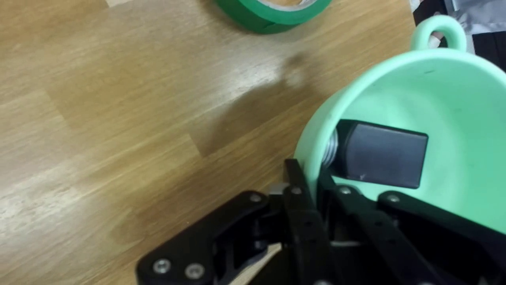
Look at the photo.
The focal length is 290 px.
**What distance is the black block from the camera at? (Unit: m) Tell me briefly.**
The depth is 0.167 m.

**gripper aperture needed for the black block? (Unit: m) Tell me briefly.**
Just about 0.033 m.

**Need the black block's length. (Unit: m) Tell me briefly.**
It comes to about 0.054 m.

